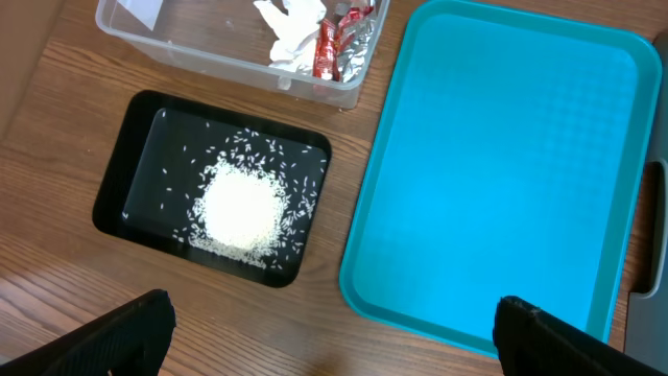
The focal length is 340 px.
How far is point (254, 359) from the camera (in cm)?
41.4
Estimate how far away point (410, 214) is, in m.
0.417
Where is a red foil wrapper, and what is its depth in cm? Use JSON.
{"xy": [328, 64], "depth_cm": 40.4}
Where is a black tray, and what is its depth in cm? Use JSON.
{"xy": [140, 210], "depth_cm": 44.8}
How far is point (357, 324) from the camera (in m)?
0.408
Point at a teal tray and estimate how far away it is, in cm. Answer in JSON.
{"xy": [497, 203], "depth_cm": 40.9}
